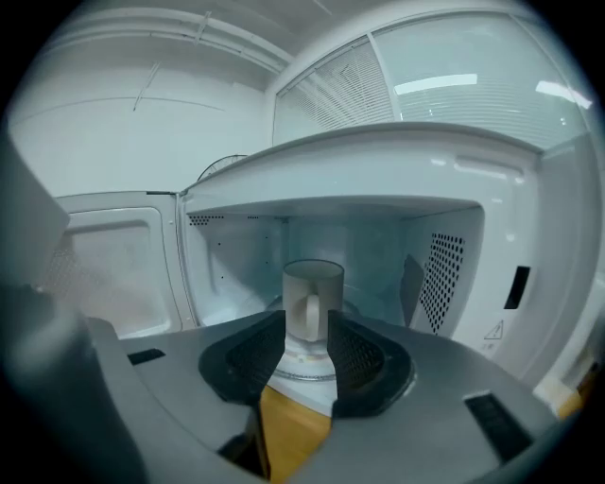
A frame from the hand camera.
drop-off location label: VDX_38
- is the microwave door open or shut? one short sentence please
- the microwave door is open.
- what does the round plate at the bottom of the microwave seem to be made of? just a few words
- clear glass
- What is the depth separation between pixel (292, 284) and pixel (248, 296), the farther of the two in centimetres?
- Roughly 12.7 centimeters.
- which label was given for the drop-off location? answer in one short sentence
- the drop-off location label is VDX_38.
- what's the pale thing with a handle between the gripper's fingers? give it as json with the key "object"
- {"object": "mug"}
